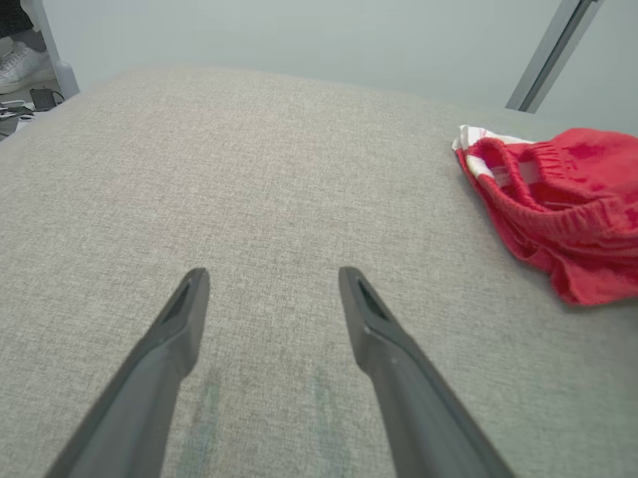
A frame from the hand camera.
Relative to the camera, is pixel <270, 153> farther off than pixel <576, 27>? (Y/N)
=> N.
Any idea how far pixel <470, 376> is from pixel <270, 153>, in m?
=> Approx. 0.192 m.
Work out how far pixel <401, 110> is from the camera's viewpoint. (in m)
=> Approx. 0.347 m.
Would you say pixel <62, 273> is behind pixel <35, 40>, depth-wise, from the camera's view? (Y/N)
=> N.
